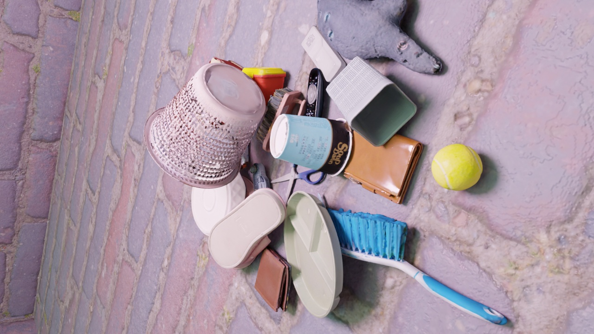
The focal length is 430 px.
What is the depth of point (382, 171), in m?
0.697
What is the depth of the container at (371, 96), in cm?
68.4
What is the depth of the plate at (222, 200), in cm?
103.8
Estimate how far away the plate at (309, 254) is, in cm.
77.7
